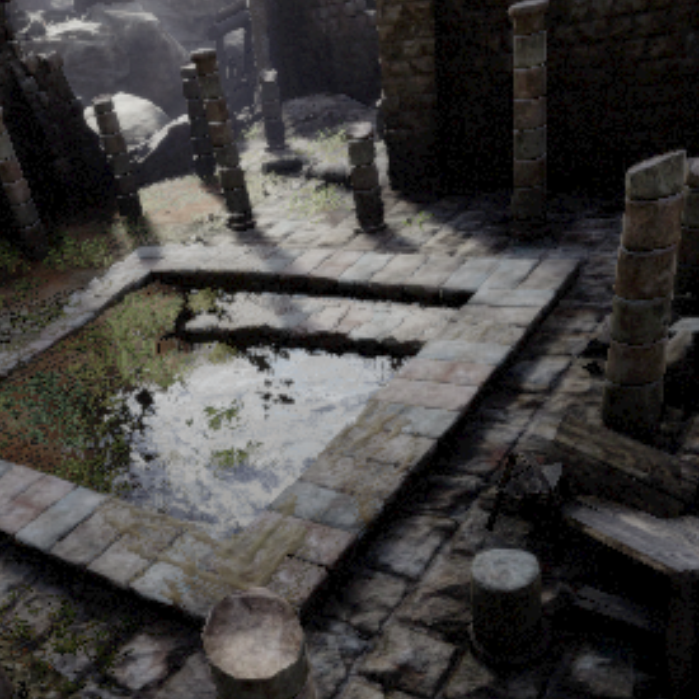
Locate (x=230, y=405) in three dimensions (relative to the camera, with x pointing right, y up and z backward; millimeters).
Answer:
(-1942, -920, -13015)

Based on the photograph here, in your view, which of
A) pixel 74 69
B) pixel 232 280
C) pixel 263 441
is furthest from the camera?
pixel 74 69

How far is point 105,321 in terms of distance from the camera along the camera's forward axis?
639 inches

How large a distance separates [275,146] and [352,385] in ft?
52.8

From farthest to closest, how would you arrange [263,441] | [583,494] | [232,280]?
[232,280] → [263,441] → [583,494]

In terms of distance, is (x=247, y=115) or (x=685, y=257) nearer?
(x=685, y=257)

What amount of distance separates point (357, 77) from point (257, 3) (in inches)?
168

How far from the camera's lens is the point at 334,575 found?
878 cm

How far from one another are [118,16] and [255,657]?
3497cm

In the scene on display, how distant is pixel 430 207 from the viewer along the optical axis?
65.3 ft

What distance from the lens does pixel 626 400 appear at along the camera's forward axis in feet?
32.5

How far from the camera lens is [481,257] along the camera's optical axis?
1577 cm

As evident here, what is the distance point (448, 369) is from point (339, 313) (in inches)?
169

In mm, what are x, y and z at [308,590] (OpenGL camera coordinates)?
(-426, -2564, -8409)

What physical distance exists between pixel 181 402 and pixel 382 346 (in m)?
3.57

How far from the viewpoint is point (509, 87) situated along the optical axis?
19.4 metres

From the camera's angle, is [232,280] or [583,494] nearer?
[583,494]

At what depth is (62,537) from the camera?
949 cm

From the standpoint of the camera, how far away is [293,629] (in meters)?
3.80

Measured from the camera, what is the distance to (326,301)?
16.4 meters

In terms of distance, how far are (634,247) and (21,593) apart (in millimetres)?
7739

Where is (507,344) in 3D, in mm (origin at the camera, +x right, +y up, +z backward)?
(2165, -30, -12625)

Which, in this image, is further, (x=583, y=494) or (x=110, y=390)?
(x=110, y=390)
